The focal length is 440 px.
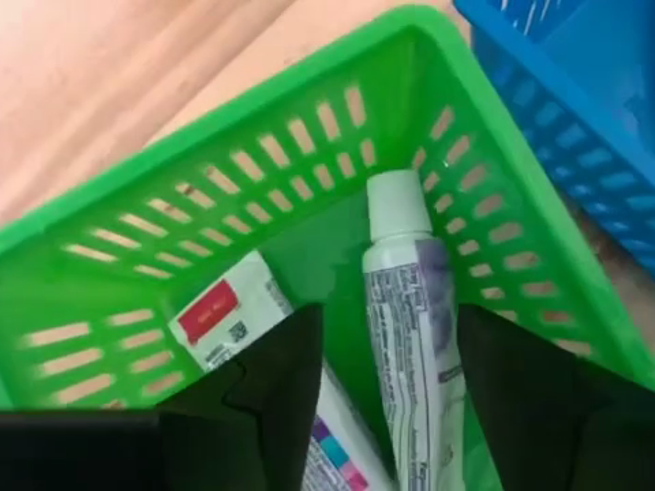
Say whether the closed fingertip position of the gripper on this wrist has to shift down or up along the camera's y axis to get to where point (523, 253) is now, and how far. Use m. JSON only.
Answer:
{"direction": "up", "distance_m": 0.018}

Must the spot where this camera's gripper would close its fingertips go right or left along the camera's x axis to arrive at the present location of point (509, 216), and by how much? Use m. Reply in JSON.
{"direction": "right", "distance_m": 0.021}

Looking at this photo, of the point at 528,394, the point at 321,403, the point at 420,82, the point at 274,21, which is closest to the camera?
the point at 528,394

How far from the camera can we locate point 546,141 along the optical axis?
10.4cm

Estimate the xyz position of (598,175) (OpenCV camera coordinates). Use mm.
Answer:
(61, -16, 96)

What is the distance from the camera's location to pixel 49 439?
0.119 ft

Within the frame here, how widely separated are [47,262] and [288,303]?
62 millimetres

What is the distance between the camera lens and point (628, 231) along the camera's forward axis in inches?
4.28

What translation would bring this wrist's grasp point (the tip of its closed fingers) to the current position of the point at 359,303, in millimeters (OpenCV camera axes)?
(-6, -2, 27)

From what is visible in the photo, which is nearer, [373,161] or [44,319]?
[44,319]

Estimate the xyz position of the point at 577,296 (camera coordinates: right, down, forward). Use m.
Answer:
(0.046, 0.009, 0.079)

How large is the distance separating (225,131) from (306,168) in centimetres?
3.0

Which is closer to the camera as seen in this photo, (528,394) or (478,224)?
(528,394)

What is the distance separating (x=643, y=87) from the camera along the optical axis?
0.131 m

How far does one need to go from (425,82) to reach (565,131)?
3.2 centimetres

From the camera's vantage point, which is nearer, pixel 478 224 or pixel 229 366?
pixel 229 366

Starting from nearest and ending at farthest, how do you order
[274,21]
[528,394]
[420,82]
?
[528,394], [420,82], [274,21]

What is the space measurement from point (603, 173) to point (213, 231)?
97 millimetres

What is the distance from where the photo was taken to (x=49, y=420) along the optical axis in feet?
0.121

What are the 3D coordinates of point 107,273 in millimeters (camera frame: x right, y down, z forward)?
(-57, 7, 117)

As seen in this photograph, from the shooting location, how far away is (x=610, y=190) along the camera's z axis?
0.097 meters

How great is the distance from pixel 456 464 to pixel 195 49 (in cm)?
15.1

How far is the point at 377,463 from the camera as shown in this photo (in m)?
0.116

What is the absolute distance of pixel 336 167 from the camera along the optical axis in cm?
12.1

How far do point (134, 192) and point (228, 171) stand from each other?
0.020 m

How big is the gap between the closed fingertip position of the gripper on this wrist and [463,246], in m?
0.029

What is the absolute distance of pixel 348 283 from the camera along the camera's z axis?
0.447 feet
